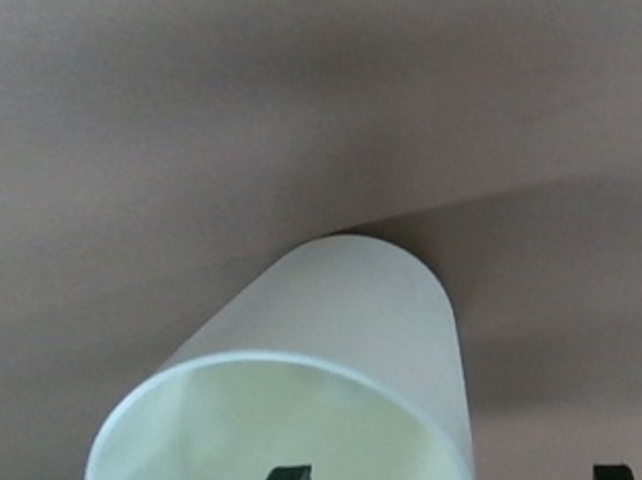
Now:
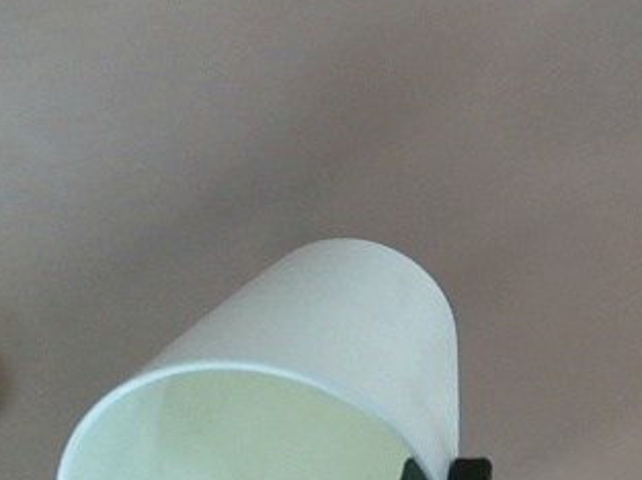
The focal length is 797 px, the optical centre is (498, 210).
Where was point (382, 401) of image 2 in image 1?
moved
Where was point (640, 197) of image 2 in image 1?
out of view
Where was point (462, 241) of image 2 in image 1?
out of view
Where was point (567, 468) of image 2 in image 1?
out of view
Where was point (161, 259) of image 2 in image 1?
out of view
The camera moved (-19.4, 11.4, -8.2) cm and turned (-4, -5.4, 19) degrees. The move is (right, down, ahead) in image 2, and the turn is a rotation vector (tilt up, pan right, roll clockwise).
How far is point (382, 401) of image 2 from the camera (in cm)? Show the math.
In image 1: it moved, so can't triangulate
Depth ≈ 13.9 cm
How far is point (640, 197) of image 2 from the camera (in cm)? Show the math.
In image 1: out of view, so can't triangulate
Depth ≈ 34.4 cm
